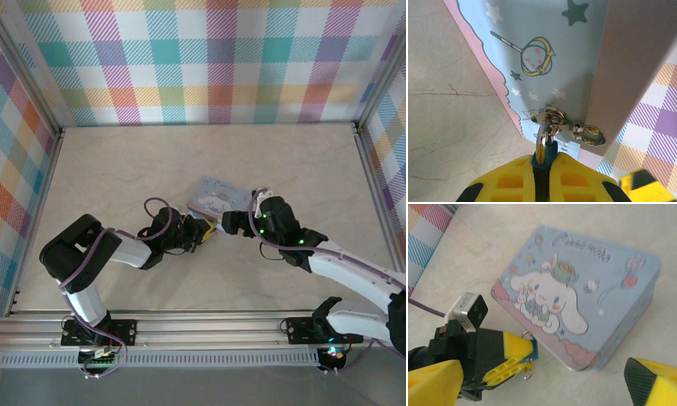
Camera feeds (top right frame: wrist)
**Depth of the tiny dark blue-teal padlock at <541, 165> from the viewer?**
Looks like 0.077m.

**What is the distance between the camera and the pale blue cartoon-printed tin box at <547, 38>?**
That's 0.053m.

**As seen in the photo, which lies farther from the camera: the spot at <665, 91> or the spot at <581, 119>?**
The spot at <665, 91> is further.

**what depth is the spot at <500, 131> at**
The spot at <500, 131> sits about 0.127m away.

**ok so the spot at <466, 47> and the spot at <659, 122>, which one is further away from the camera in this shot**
It would be the spot at <659, 122>.

